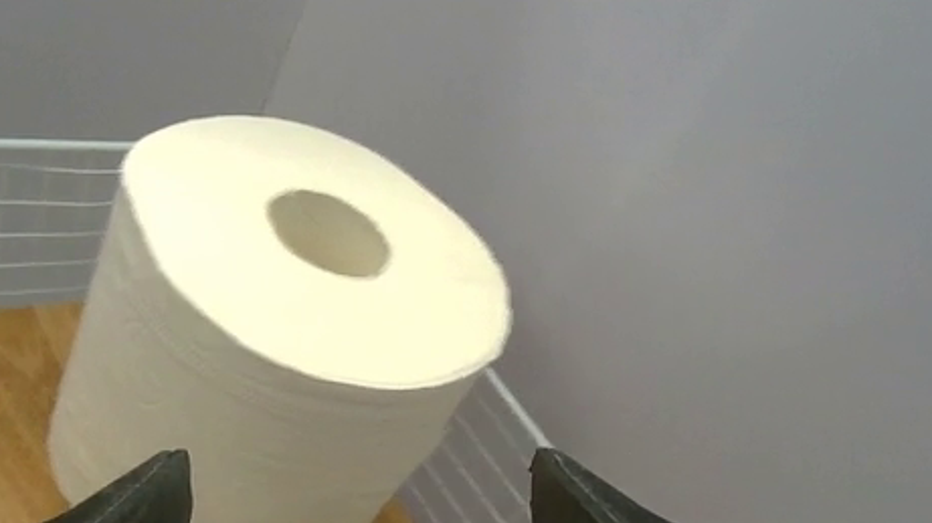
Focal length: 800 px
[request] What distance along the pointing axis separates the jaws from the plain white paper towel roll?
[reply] About 45 mm
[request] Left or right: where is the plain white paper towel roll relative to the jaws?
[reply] Left
